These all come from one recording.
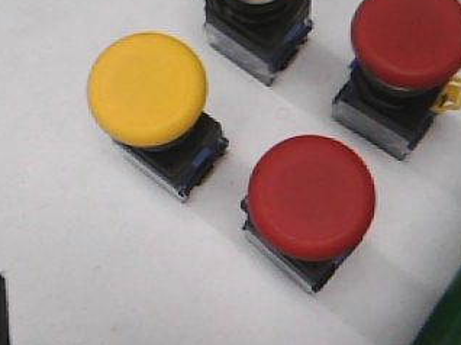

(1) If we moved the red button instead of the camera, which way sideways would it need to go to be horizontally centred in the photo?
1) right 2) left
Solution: 2
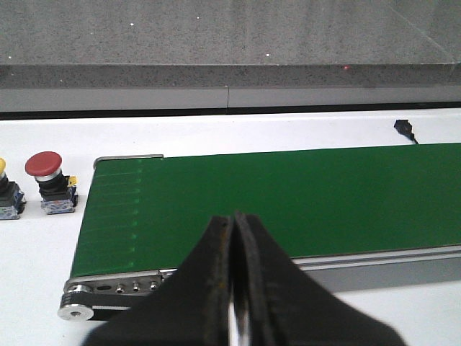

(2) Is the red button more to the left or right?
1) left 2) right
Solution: 1
